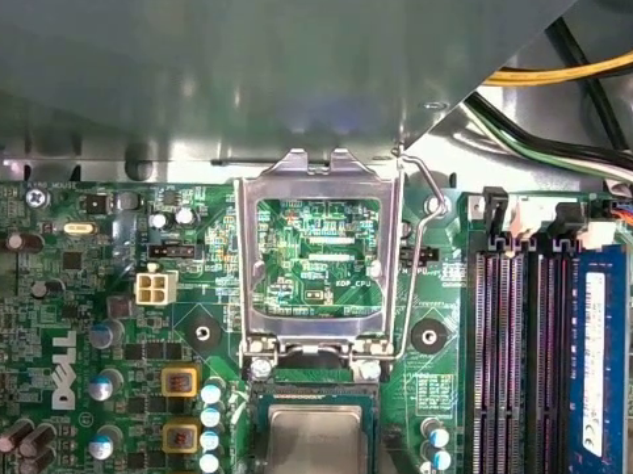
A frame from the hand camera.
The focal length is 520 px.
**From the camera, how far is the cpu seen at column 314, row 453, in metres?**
Depth: 0.166 metres.

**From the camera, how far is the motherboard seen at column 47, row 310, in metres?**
Depth: 0.169 metres.

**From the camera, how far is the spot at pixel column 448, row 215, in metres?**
Depth: 0.176 metres.

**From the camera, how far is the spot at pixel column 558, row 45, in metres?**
Depth: 0.189 metres.

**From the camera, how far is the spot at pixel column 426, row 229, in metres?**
Depth: 0.175 metres.

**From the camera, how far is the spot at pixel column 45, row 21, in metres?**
Depth: 0.069 metres.

